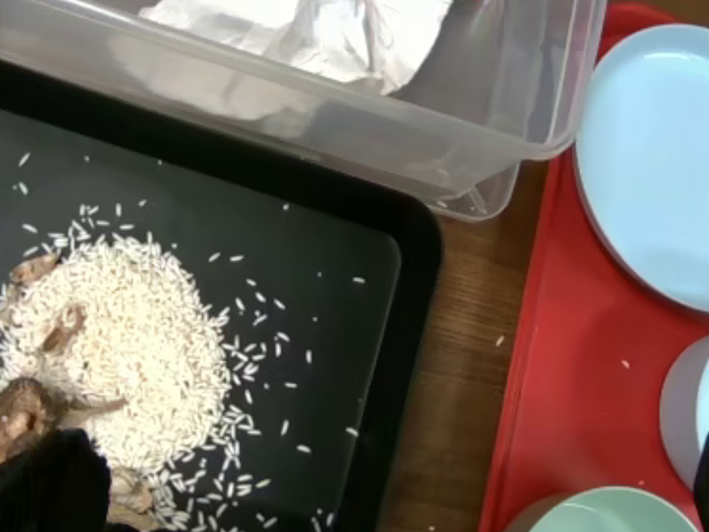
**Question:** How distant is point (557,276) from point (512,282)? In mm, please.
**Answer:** ~28 millimeters.

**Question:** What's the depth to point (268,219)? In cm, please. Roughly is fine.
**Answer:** ~32 centimeters.

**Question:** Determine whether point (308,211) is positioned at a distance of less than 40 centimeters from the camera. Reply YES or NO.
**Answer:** YES.

